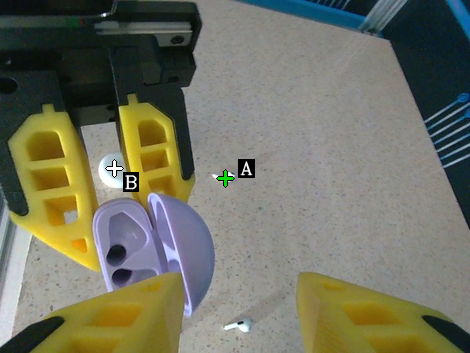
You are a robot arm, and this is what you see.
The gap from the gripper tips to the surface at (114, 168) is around 31 cm.
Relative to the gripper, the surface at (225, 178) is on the left.
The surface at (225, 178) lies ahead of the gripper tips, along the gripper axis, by 30 cm.
